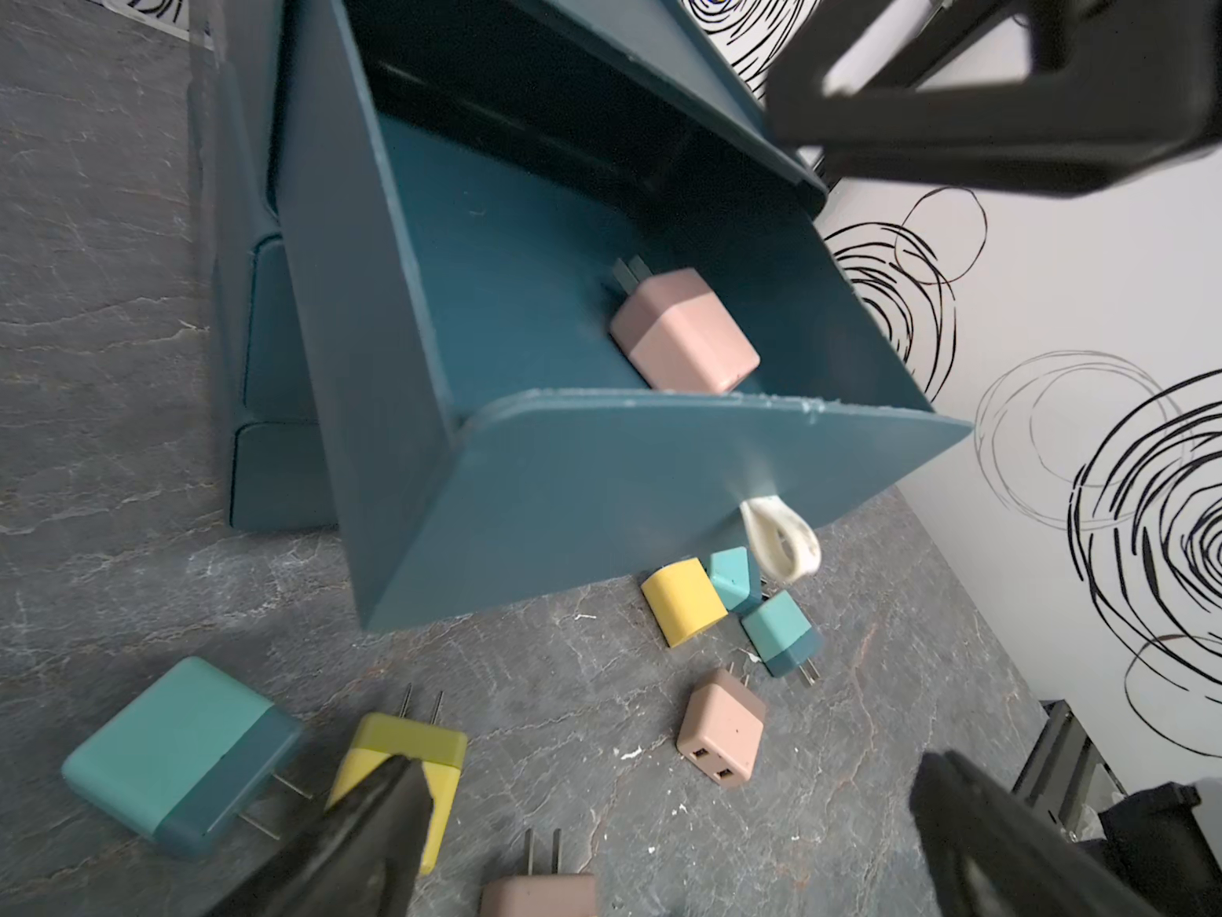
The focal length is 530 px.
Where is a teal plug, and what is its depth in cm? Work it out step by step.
Position in the image: (175, 759)
Edges: (130, 703), (243, 807)
Apparent span = sqrt((243 - 130)^2 + (807 - 703)^2) = 154 px
True span ≈ 4.7 cm
Depth = focal length * true span / apparent span = 530 * 4.7 / 154 = 16.2 cm
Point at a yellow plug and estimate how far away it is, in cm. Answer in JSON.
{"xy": [411, 739], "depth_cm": 20.4}
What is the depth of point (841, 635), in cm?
45.0
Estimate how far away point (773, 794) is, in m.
0.322
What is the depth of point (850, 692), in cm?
41.6
